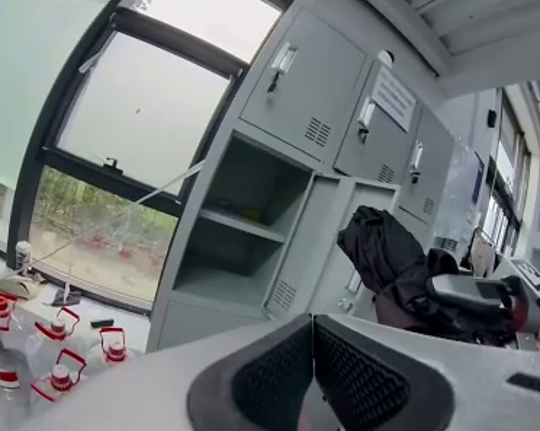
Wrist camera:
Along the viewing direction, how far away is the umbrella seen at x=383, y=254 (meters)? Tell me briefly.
Relative to the camera, the umbrella seen at x=383, y=254 sits at a depth of 0.215 metres.
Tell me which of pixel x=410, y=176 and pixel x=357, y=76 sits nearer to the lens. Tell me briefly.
From the camera's viewpoint, the closer of pixel x=410, y=176 and pixel x=357, y=76 is pixel x=357, y=76.
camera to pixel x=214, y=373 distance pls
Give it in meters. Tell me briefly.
Relative to the camera, pixel x=214, y=373 sits at a depth of 0.061 metres.
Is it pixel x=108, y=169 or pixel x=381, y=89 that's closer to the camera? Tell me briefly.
Comparing pixel x=108, y=169 with pixel x=381, y=89, the nearer to the camera is pixel x=381, y=89.
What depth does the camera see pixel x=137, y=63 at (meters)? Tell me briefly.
The distance from the camera to pixel x=137, y=63 is 0.986 metres.
